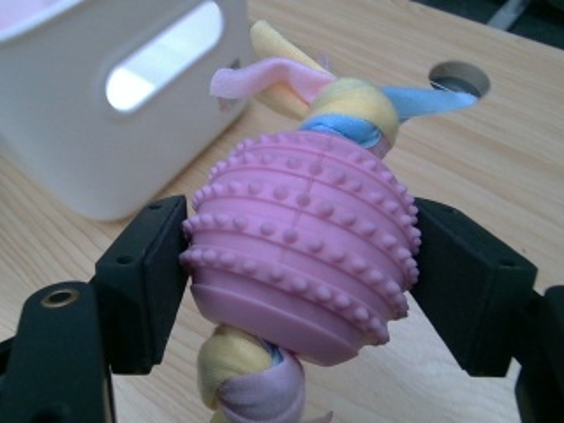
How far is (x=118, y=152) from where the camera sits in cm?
21.0

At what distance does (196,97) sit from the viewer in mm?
238

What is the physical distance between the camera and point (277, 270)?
64 millimetres

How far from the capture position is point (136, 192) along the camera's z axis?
24.4 cm

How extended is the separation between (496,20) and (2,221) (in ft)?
5.216

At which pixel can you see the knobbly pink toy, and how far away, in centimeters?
(302, 240), 6.6 centimeters

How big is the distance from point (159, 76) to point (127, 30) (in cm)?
16.5

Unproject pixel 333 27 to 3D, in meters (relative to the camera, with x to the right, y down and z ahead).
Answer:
(0.050, -0.178, 0.371)

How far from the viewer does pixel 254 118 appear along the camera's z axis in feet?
1.021

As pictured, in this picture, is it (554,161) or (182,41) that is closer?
(554,161)

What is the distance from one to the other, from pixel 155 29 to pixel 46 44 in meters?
0.054

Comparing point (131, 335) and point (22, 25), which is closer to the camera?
point (131, 335)

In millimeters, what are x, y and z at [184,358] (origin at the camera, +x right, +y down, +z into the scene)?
(-56, 84, 216)

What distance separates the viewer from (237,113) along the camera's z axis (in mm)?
291

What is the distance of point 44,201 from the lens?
272 mm

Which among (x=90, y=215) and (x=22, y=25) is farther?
(x=90, y=215)

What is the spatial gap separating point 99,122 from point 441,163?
0.756 ft

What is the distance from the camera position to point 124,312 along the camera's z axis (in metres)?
0.066
